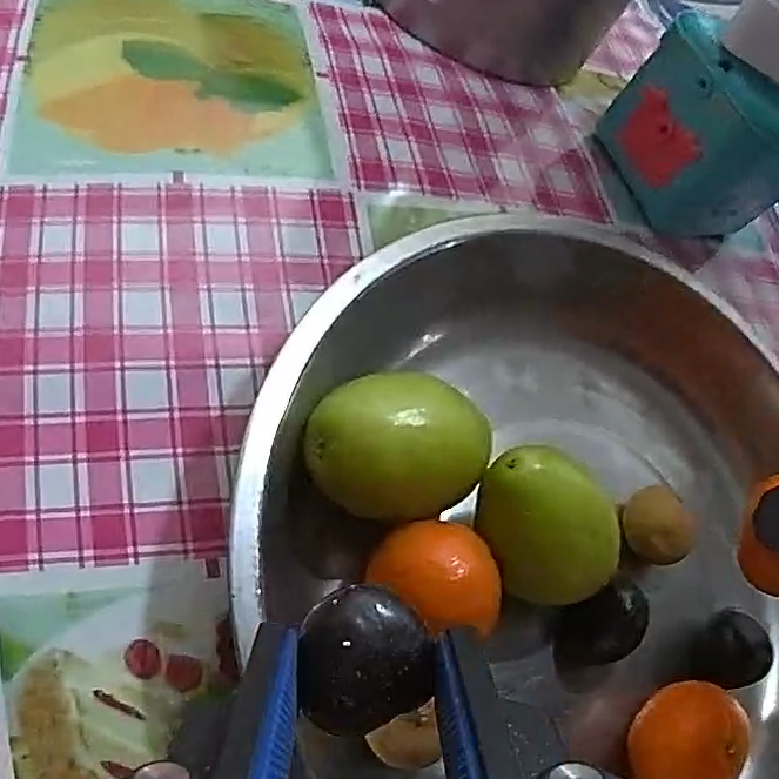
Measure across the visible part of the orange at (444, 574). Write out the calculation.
Actual span ≈ 3.3 cm
Opposite edges: (389, 533), (498, 614)
Span in pixels = √((498 - 389)² + (614 - 533)²) = 136 px
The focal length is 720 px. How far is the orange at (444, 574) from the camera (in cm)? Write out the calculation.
Depth = focal length × actual span / span in pixels = 720 × 3.3 / 136 = 17.5 cm
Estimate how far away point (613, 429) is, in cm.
24.5
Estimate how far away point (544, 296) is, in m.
0.237
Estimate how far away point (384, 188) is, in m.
0.249
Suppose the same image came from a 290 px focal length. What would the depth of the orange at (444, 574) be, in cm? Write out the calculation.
Depth = focal length × actual span / span in pixels = 290 × 3.3 / 136 = 7.0 cm
